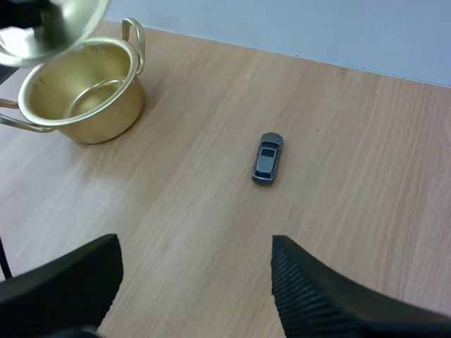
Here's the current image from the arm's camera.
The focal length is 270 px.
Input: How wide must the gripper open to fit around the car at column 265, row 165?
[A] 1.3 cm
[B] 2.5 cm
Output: B
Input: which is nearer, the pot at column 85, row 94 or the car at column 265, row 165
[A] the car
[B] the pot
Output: A
